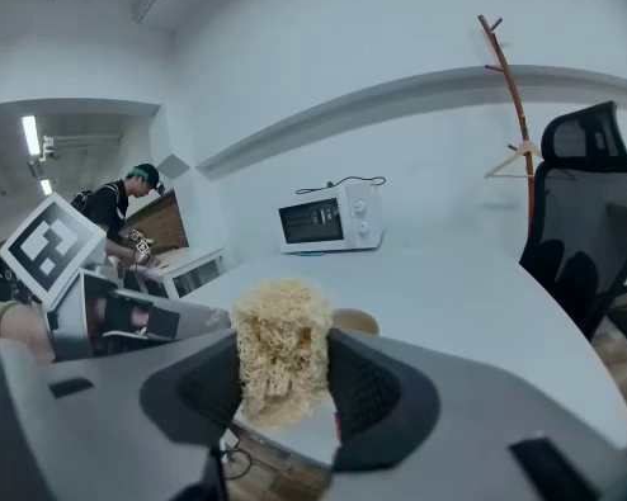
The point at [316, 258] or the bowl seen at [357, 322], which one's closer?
the bowl seen at [357, 322]

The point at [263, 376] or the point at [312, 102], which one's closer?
the point at [263, 376]

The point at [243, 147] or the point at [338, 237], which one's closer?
the point at [338, 237]

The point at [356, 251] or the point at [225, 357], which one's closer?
the point at [225, 357]

